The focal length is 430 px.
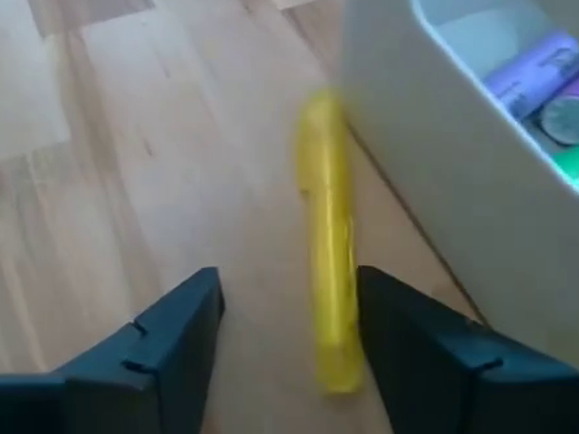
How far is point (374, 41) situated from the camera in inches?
4.10

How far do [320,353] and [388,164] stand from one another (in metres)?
0.056

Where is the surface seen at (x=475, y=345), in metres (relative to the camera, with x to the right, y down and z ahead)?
(0.029, 0.020, 0.069)

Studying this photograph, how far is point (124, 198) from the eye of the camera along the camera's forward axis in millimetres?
120

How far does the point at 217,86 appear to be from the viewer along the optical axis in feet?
0.471

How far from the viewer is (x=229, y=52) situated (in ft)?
0.497

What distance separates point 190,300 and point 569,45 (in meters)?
0.148

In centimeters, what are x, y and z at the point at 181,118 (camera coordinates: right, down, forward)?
(-3.6, -3.2, 13.6)

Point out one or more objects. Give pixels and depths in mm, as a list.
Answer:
- white bin (439, 171): 105 mm

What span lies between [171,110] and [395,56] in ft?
0.240

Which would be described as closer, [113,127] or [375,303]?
[375,303]

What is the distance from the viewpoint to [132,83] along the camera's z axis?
0.140 meters

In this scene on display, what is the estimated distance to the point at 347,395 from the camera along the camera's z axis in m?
0.104

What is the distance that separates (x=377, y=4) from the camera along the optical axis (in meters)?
0.097

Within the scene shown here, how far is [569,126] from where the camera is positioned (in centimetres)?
13.9

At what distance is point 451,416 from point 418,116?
0.064m

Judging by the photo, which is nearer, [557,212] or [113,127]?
[557,212]

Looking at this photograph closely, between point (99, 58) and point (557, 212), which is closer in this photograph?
point (557, 212)
